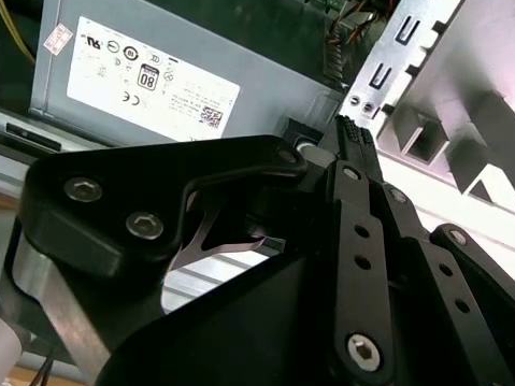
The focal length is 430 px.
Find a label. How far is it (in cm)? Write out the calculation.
Location: (127, 79)
Opposite edges: (73, 56), (227, 119)
Span in pixels = sqrt((227 - 73)^2 + (119 - 56)^2) = 166 px
Real span: about 7.7 cm
Distance from the camera = focal length * real span / span in pixels = 430 * 7.7 / 166 = 19.9 cm
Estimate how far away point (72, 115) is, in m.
0.215
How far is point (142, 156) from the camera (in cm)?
9.1
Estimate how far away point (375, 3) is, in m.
0.185
